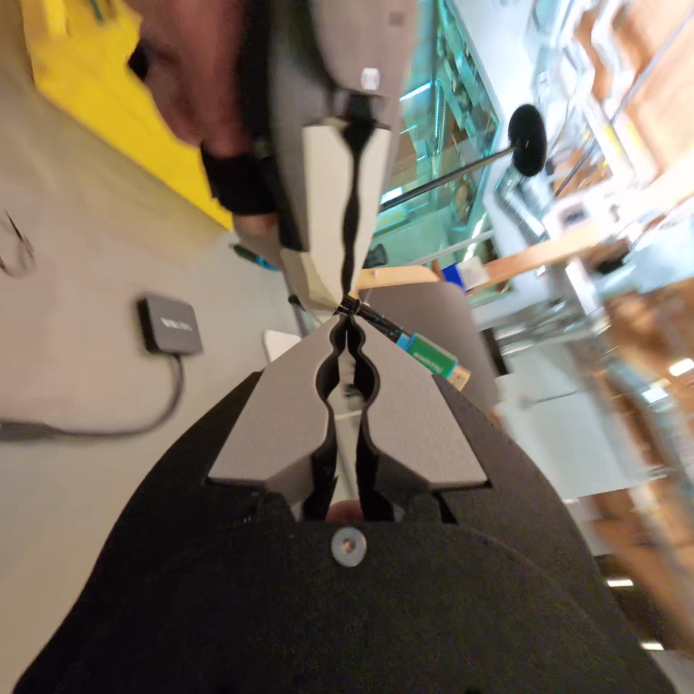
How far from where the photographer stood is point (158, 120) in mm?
303

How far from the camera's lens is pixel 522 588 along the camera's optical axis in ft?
0.148

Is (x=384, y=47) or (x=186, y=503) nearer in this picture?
(x=186, y=503)

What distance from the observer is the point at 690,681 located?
14.624 ft

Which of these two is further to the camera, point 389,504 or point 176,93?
point 389,504

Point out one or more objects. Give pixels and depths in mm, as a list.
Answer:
- smooth pale bench [94, 488]: 200 mm

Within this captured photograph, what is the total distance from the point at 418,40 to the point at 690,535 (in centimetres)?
766.5

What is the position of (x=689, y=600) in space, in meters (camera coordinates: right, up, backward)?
(4.155, -3.081, -3.532)

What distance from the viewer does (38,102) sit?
25.6cm

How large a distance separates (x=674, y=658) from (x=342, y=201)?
8860 mm

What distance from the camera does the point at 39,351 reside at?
0.652ft

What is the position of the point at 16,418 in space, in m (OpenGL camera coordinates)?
(-0.200, -0.044, -0.177)

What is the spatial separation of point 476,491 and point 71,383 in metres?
0.270

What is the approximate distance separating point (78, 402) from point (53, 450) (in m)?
0.035

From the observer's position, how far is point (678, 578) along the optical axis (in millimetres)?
3577

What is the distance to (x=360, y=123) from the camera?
127 mm

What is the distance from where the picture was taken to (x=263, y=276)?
580mm

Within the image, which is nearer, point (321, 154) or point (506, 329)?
point (321, 154)
